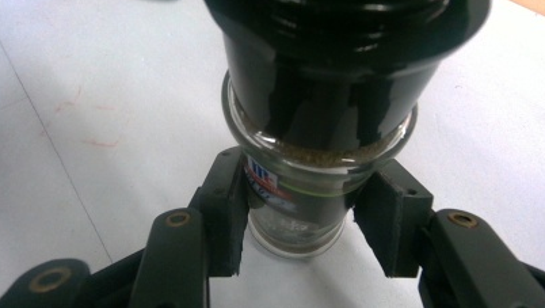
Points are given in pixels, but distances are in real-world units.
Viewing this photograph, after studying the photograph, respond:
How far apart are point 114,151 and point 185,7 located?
0.121 m

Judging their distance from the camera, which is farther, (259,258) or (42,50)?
(42,50)

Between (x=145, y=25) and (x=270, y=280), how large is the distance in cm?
18.1

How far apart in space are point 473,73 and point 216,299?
185 millimetres

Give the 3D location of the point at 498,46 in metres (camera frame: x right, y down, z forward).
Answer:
(0.144, -0.068, 0.185)

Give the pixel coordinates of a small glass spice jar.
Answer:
(296, 200)

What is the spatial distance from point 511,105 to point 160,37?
21.3 cm

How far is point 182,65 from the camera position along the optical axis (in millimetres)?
178

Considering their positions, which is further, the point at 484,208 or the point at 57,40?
the point at 57,40

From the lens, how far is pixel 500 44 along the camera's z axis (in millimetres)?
186

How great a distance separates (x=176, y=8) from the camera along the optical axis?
0.207m

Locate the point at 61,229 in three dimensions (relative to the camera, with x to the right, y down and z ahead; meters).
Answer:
(-0.090, 0.033, 0.126)

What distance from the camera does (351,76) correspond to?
0.032m

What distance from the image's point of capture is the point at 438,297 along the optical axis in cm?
5.9

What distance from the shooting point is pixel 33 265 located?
119 mm

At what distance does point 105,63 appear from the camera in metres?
0.179

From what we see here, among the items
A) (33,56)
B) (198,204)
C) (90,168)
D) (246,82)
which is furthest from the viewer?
(33,56)

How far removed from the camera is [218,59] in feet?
0.594
